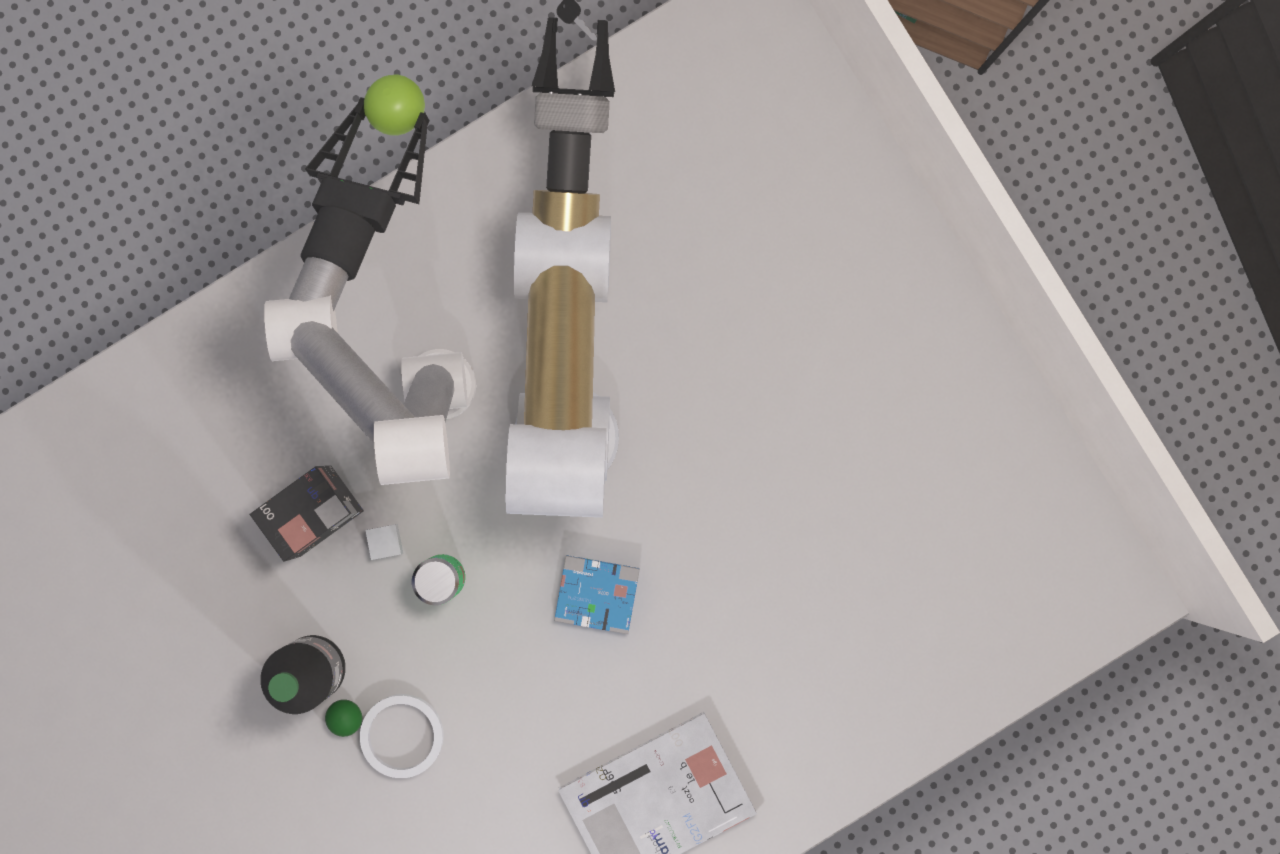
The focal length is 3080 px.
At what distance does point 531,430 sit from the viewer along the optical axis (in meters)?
3.171

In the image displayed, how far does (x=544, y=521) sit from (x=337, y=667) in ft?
0.972

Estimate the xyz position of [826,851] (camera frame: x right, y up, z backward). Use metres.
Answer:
(0.256, -0.582, -4.218)

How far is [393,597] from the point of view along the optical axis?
3.561 m

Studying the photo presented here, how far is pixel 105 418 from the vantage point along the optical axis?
11.690 ft

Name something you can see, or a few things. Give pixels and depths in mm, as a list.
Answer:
- box (597, 594): 3533 mm

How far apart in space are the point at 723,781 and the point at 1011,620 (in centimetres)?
38.2

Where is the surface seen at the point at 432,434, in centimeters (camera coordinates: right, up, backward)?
(-20.1, -0.7, -297.9)

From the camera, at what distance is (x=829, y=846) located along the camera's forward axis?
4218mm

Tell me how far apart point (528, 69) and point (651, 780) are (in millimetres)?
1147

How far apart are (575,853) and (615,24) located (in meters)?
1.242

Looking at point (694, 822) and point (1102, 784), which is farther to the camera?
point (1102, 784)

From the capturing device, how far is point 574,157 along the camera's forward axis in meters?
3.275

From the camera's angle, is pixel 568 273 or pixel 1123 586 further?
pixel 1123 586

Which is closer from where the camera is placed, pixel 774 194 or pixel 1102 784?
pixel 774 194

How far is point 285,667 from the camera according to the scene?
332.7cm

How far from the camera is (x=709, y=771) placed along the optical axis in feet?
11.584

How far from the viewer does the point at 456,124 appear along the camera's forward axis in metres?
4.226
